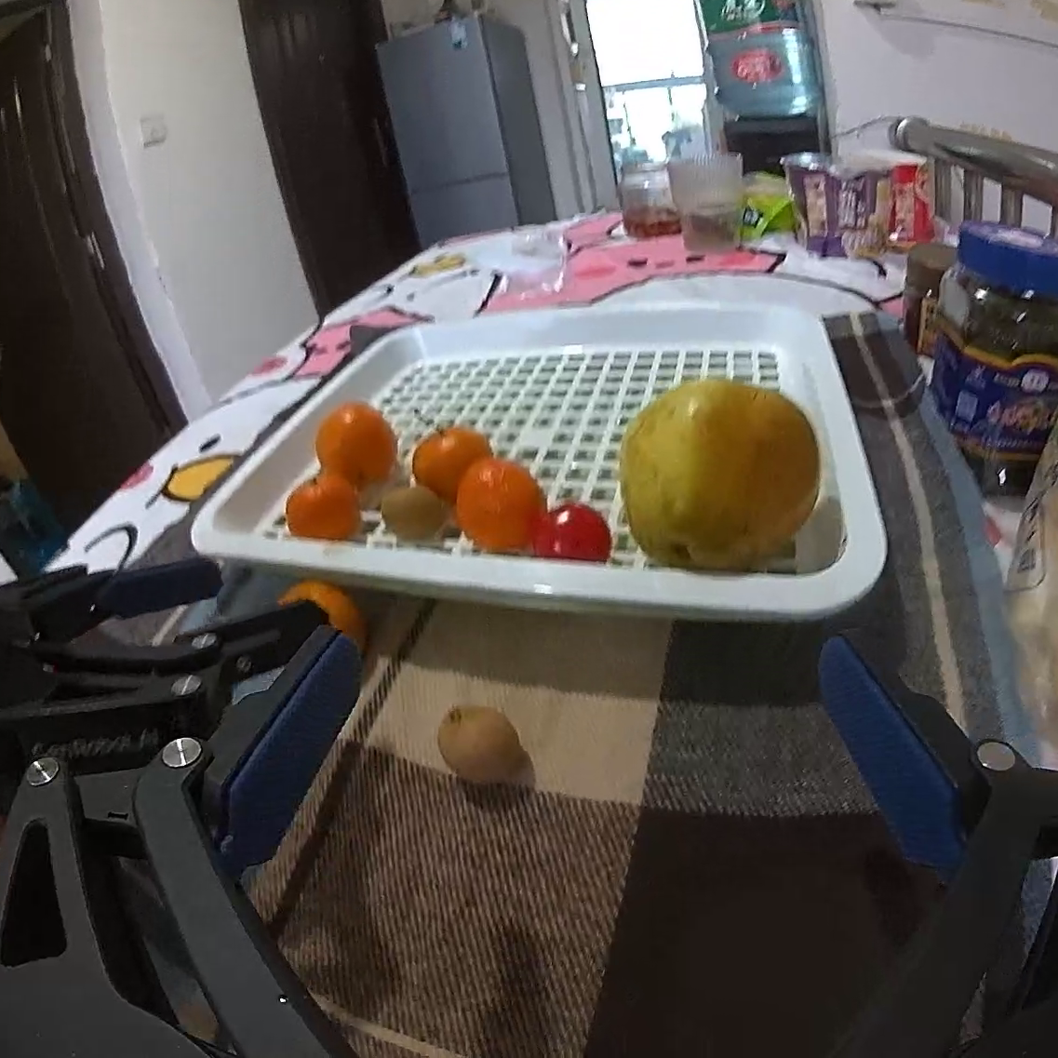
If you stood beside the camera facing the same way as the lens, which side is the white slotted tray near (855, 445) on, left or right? right
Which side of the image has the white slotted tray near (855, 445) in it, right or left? right
